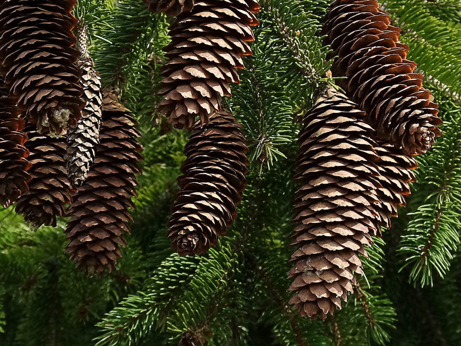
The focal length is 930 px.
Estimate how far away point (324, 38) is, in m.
0.54
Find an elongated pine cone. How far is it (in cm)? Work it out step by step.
Pixel: (340, 201)
Opposite edges: (322, 318), (354, 104)
Span in the image = √((354 - 322)² + (318 - 104)²) = 216 px
Real span ≈ 11.5 cm
Distance from the camera = focal length · real span / span in the image = 930 · 11.5 / 216 = 49.5 cm
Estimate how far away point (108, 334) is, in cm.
58.5
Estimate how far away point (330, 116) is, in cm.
50.5
